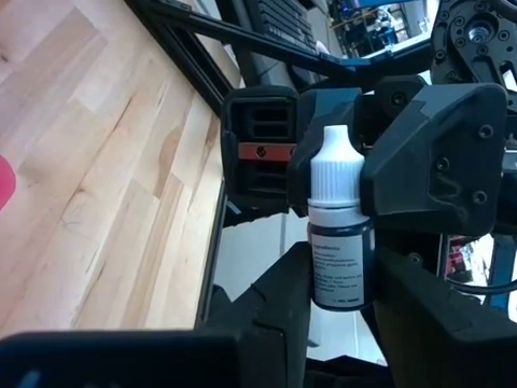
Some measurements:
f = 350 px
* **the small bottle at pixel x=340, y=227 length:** 4.8 centimeters
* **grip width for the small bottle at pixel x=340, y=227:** 1.4 centimeters
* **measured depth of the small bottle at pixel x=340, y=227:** 8.7 centimeters
